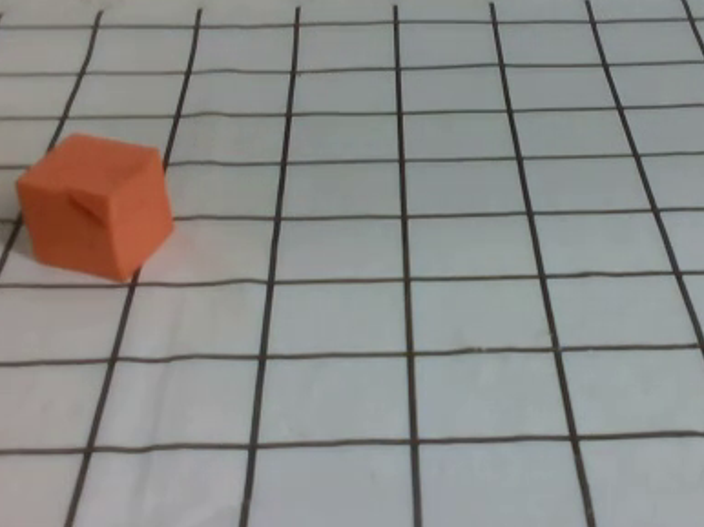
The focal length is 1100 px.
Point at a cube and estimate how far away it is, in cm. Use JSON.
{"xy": [95, 210], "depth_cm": 31.8}
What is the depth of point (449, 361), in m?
0.31
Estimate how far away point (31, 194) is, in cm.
32.1
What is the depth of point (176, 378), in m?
0.30
